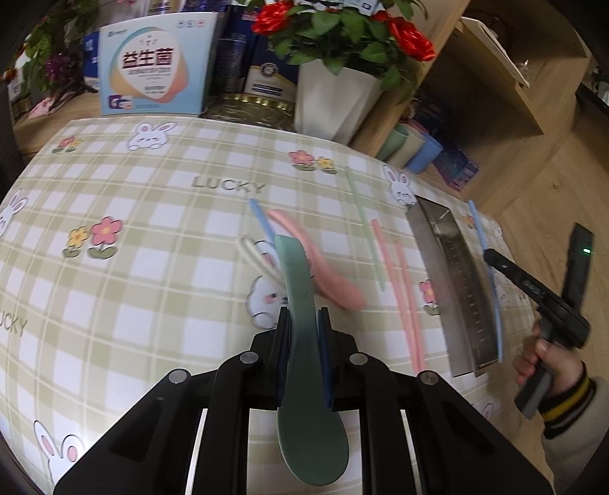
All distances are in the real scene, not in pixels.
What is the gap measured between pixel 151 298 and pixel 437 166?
0.826m

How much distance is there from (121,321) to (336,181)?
337 mm

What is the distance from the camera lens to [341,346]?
0.089 meters

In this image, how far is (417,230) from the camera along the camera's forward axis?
1.099 ft

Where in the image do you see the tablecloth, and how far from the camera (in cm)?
(152, 247), 19.9 cm

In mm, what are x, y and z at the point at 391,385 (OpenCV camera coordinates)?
(28, 42, 63)

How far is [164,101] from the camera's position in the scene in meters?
0.352

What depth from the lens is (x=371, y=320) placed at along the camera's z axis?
0.770 ft

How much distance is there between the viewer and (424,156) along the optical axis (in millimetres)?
499

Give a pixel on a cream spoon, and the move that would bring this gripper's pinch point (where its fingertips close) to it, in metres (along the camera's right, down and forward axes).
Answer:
[259, 259], offset (-0.043, -0.029, 0.103)

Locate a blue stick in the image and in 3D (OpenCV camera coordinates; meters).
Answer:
[263,221], at (-0.044, -0.036, 0.258)

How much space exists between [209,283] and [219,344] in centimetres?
5.8

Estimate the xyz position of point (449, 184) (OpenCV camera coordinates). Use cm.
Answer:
(45.9, -21.3, 60.4)

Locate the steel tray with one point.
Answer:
[453, 281]

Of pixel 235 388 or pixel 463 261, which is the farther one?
pixel 463 261

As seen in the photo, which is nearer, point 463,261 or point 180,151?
point 180,151

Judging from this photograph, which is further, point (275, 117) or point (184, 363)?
point (275, 117)

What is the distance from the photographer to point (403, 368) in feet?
0.699

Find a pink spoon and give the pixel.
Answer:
[324, 270]

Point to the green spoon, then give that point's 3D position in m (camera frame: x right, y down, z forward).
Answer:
(301, 300), at (-0.001, 0.026, 0.125)

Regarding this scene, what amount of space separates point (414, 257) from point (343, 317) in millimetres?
162

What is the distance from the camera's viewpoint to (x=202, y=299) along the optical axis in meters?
0.192

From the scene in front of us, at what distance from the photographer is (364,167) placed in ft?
1.294
